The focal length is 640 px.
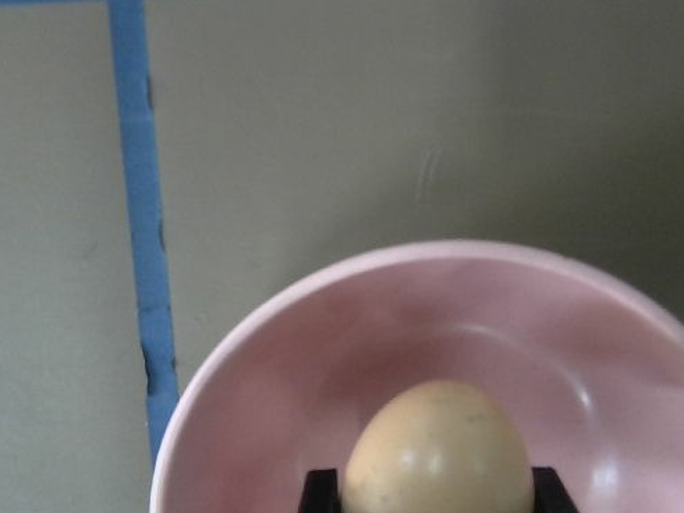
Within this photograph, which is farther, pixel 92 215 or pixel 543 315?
pixel 92 215

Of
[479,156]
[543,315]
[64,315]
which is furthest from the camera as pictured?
[64,315]

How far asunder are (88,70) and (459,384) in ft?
0.434

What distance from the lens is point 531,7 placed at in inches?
6.66

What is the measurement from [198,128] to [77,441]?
103mm

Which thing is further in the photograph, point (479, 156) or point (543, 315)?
point (479, 156)

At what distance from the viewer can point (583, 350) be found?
0.161m

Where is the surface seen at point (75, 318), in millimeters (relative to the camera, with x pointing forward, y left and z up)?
(197, 79, -19)

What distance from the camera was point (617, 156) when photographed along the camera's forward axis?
0.565 feet

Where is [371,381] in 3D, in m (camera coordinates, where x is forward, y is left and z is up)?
(0.180, -0.008, -0.035)

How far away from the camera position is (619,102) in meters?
0.170

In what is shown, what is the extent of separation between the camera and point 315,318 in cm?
15.2

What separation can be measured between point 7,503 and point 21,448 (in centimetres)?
2.0

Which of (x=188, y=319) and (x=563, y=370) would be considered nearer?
(x=563, y=370)

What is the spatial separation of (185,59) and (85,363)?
3.72 inches

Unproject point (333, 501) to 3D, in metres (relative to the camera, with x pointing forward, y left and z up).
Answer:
(0.140, 0.002, -0.053)

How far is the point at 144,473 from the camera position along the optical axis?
0.664 feet

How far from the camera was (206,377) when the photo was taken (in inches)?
5.37

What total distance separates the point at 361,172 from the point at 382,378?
5.8 cm

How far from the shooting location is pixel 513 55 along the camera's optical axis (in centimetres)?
17.1

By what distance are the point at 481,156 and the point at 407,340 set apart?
0.054m

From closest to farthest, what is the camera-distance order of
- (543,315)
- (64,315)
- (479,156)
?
(543,315)
(479,156)
(64,315)

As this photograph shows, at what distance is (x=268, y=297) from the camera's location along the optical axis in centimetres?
18.8
